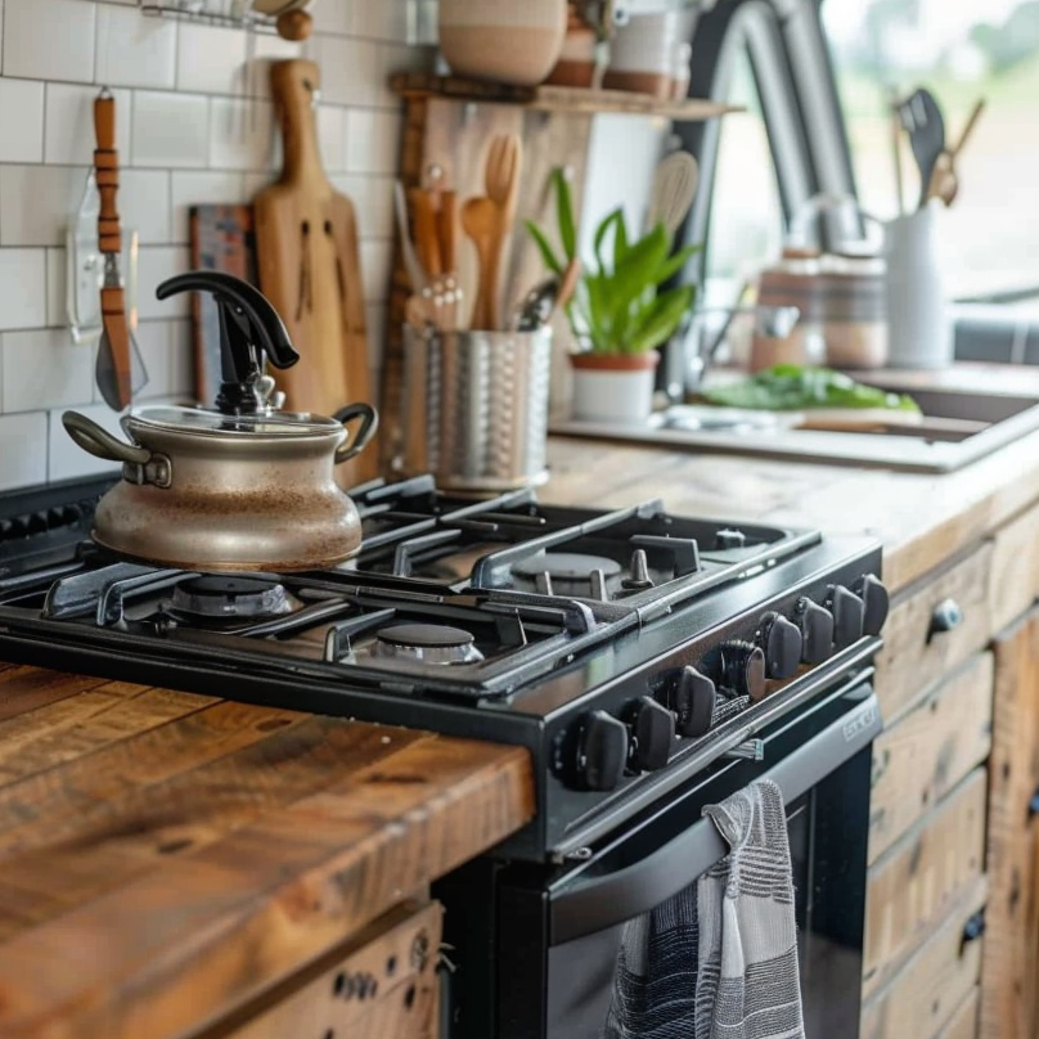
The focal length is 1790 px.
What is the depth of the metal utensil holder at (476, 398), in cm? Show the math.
Edge pixels: (476, 330), (476, 491)
Physical size ≈ 21.8 cm
Size in pixels = 491 − 330 = 161 px
Distance = focal length × physical size ÷ size in pixels = 1790 × 21.8 ÷ 161 = 242.4 cm
